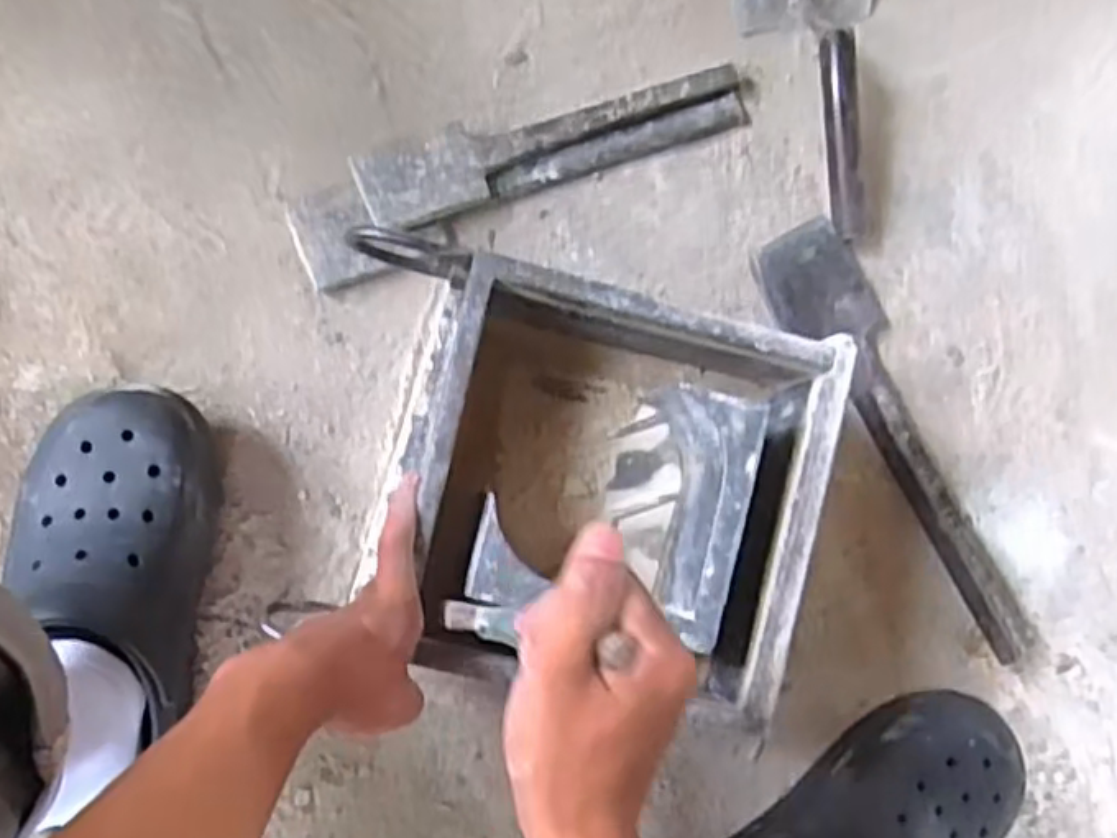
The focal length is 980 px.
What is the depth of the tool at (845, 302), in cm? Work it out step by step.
Edge pixels: (790, 230), (1008, 665)
Real span parallel to the image plane ≈ 34.0 cm
Span in pixels = √((1008 - 790)² + (665 - 230)²) = 487 px
Depth = focal length × real span / span in pixels = 980 × 34.0 / 487 = 68.4 cm
